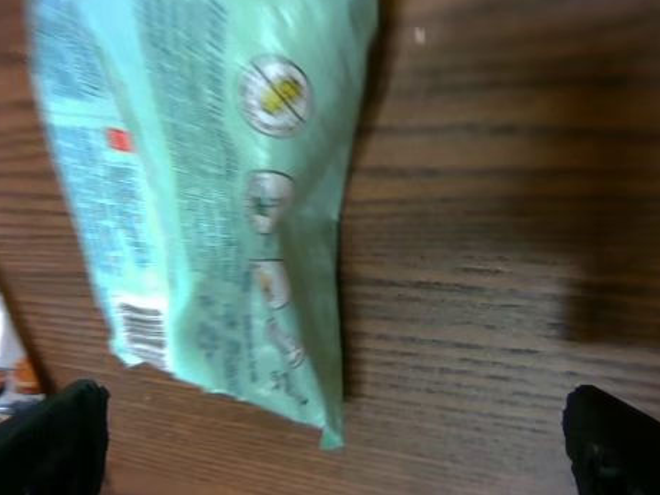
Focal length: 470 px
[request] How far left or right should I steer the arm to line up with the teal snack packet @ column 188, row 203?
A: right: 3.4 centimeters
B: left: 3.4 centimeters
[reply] B: left: 3.4 centimeters
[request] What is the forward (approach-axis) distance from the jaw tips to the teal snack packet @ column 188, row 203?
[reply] 2.0 centimeters
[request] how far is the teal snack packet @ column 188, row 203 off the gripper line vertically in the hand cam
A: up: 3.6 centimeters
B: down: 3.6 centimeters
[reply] A: up: 3.6 centimeters
